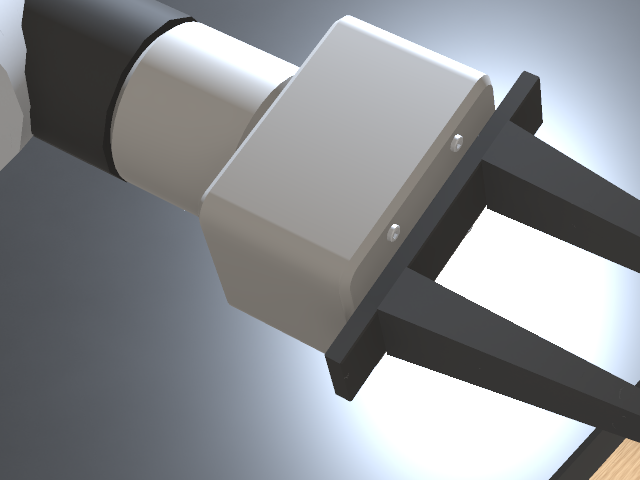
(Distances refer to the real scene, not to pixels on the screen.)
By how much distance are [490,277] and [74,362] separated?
18.3 centimetres

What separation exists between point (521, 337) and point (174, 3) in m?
0.50

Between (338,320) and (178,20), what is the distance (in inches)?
4.39

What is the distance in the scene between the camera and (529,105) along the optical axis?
0.58m

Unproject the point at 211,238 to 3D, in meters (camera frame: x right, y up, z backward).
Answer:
(-0.031, 0.000, -0.554)

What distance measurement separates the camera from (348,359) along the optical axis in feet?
1.76

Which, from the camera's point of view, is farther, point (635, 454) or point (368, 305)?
point (635, 454)

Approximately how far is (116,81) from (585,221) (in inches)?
5.69

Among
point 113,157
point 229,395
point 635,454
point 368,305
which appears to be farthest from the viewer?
point 635,454

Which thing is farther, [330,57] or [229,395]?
[229,395]

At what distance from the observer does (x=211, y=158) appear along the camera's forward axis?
1.856ft

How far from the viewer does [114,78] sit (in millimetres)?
579

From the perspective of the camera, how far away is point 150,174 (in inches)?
22.92

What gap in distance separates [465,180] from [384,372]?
10.08 inches

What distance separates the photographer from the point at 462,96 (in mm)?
552

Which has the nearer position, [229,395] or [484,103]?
[484,103]

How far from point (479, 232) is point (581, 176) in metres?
0.31

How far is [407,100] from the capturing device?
0.55 meters

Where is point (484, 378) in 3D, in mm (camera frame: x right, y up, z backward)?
(46, -39, -543)

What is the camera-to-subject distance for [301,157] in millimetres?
549

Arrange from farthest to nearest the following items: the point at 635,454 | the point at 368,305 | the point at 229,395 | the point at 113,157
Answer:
the point at 635,454
the point at 229,395
the point at 113,157
the point at 368,305

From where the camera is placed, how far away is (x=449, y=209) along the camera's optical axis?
21.85 inches

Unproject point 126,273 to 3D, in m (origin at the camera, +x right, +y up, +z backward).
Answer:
(-0.084, -0.015, -0.848)
